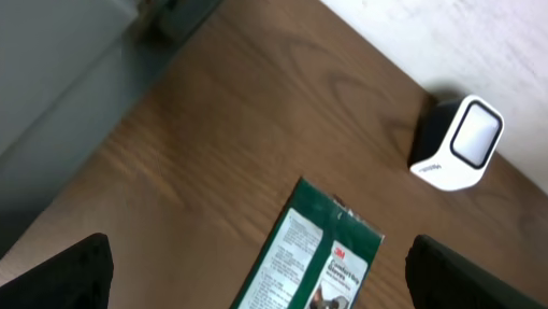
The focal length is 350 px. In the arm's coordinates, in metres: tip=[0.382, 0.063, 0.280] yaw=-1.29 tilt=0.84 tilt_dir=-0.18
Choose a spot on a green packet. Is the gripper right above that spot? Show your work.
Green packet: at (309, 268)
Going straight down, the gripper lands at: (131, 233)
Offset right in the picture: about 0.199 m
Offset up in the picture: about -0.039 m
Picture right, in the arm's axes = (cos(yaw), sin(yaw)) = (cos(-1.29), sin(-1.29)) = (0.277, -0.961)
Picture up, in the arm's axes = (-sin(yaw), cos(yaw)) = (0.961, 0.277)
Move = offset right * picture right + offset up * picture up = 0.199 * (0.277, -0.961) + (-0.039) * (0.961, 0.277) = (0.018, -0.202) m
Goal = tip + move = (0.382, 0.063) + (0.018, -0.202) = (0.400, -0.139) m
Length of the move = sqrt(0.018^2 + (-0.202)^2) = 0.203 m
Lined up (within 0.02 m)? 0.203 >= 0.02, so no
